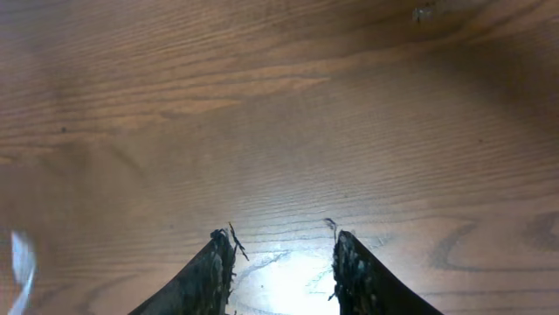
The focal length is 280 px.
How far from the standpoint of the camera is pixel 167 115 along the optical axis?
0.35 m

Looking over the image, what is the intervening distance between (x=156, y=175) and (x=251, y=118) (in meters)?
0.14

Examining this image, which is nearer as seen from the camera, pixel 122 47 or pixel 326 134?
pixel 326 134

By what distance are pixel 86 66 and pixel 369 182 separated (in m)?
0.39

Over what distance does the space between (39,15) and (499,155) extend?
591 mm

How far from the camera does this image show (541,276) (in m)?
0.28

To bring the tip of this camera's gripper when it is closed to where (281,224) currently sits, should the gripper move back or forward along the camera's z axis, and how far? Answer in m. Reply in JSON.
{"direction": "forward", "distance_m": 0.229}

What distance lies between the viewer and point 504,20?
0.28 meters

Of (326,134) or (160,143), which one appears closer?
(326,134)

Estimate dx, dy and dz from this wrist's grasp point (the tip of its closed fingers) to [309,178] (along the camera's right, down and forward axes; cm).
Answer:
(3.7, -1.0, 22.3)

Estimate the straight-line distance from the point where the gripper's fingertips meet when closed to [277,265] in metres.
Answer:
0.25

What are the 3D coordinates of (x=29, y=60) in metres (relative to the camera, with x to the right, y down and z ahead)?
(-0.343, -0.132, 0.389)

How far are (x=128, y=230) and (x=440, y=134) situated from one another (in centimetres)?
38.4

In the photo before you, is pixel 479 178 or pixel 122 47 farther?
pixel 122 47

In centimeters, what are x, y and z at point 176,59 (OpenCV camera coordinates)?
(-12.3, -11.8, 34.8)

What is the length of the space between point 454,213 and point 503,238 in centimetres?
5.1

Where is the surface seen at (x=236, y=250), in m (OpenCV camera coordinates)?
(-0.048, 0.111, 0.334)

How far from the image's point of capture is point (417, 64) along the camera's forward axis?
0.973ft

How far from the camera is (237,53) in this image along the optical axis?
334mm

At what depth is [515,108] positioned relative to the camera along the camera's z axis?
0.28 m

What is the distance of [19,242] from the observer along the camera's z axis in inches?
15.40

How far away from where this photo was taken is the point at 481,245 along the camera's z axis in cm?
28.5

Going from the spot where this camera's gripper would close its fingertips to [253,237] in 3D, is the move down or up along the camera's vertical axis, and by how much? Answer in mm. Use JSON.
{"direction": "down", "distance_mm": 59}

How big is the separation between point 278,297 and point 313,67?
26.3cm

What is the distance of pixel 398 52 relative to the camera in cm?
30.0
